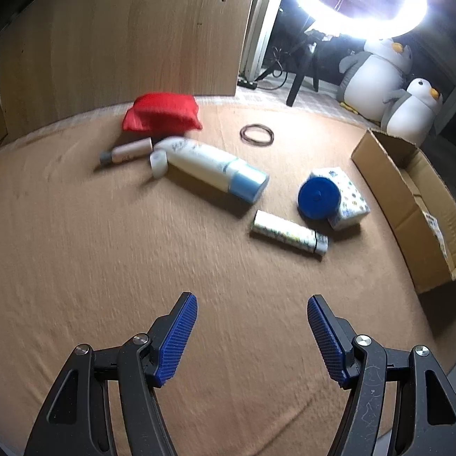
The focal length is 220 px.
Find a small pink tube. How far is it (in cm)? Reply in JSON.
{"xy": [127, 152], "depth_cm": 21.9}
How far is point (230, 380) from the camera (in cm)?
14.8
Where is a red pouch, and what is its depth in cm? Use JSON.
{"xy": [162, 113], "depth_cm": 22.1}
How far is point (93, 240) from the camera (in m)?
0.176
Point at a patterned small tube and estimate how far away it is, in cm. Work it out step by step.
Location: (287, 233)
Edge pixels: (252, 220), (327, 247)
Size in the image = √((327 - 252)² + (247 - 220)²) = 80 px
Actual size ≈ 8.3 cm
Depth = focal length × actual size / size in the image = 220 × 8.3 / 80 = 22.8 cm
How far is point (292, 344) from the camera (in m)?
0.172
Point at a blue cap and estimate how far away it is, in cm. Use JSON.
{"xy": [249, 182], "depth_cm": 21.3}
